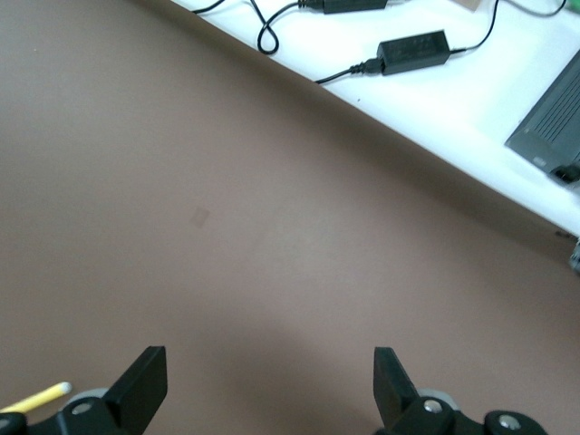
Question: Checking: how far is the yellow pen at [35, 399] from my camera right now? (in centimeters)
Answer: Depth: 48.6cm.

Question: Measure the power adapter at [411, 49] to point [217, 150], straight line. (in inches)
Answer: About 13.4in apart.

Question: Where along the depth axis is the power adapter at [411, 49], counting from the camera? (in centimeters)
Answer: 53.8cm from the camera.

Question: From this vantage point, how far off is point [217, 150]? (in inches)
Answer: Depth: 21.5in.

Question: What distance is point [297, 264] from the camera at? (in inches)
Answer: The camera is 20.1in from point [297, 264].

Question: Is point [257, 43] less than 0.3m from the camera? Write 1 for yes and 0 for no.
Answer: 0

